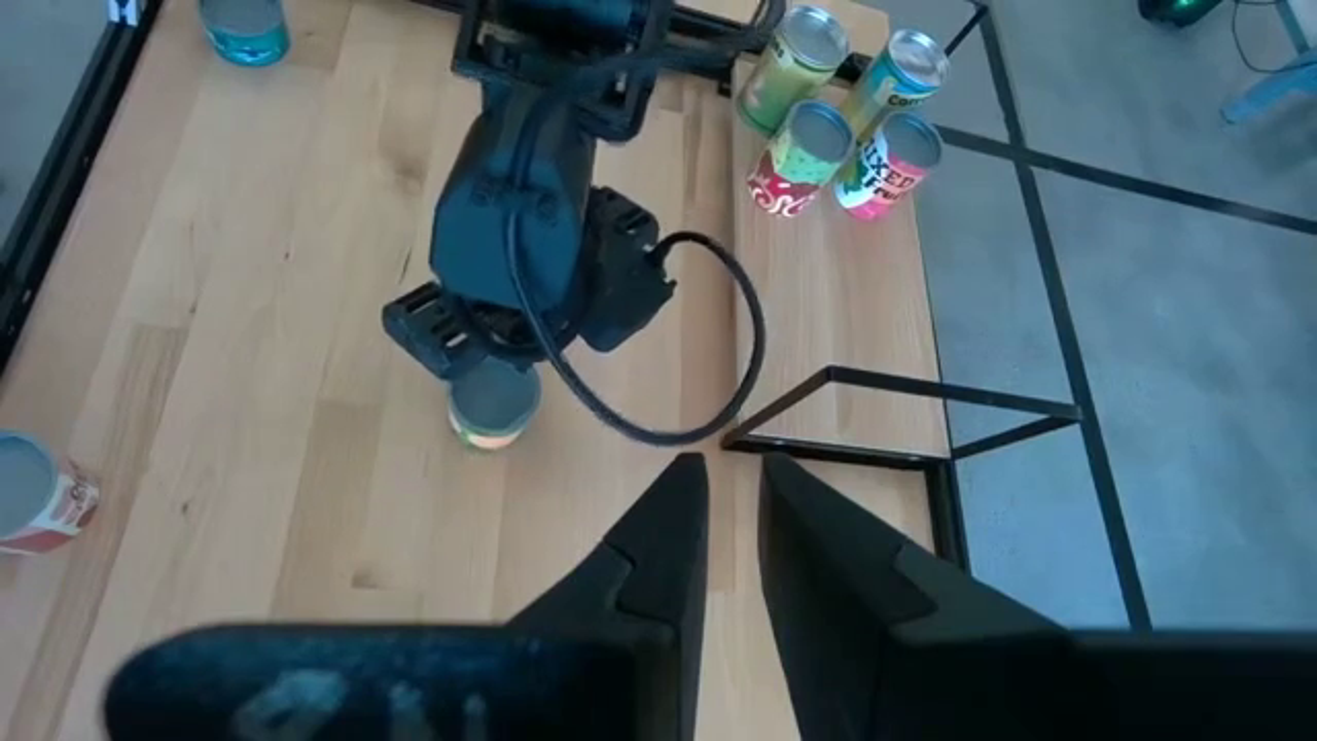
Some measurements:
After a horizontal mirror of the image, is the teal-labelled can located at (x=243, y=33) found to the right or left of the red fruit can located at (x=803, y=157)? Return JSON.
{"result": "right"}
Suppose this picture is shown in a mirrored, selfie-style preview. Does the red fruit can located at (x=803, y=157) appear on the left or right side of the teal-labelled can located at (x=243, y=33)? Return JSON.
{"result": "left"}
